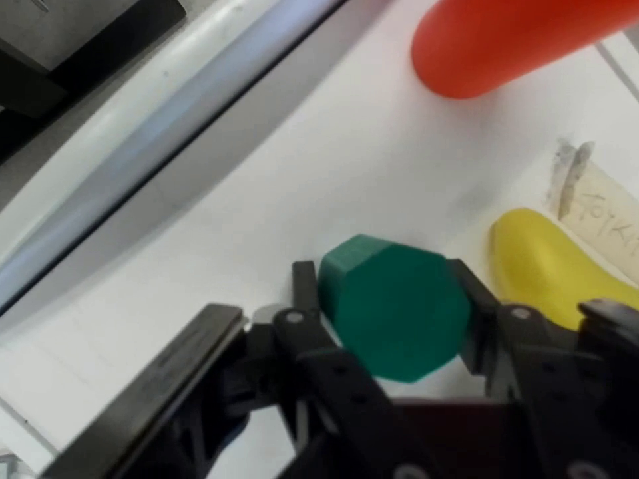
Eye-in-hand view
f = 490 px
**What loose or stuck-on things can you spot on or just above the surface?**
green block, red rounded object, yellow curved object, tape with handwriting

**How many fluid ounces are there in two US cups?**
16 fluid ounces

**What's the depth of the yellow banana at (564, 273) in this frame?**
That's 16cm.

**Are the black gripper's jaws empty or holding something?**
holding something

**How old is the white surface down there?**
I can't tell the surface's age from a photo.

